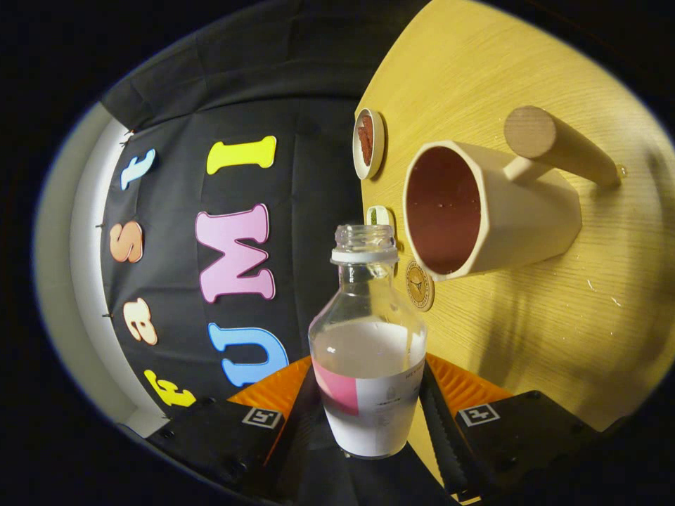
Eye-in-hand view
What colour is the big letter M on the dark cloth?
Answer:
Pink
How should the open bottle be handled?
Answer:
Keep it upright and grip it gently, since it has no cap on and could spill.
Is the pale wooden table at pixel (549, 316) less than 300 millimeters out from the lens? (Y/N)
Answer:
Y
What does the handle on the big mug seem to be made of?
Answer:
Light wood
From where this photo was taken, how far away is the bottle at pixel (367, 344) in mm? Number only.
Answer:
93
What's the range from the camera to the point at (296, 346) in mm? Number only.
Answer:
718
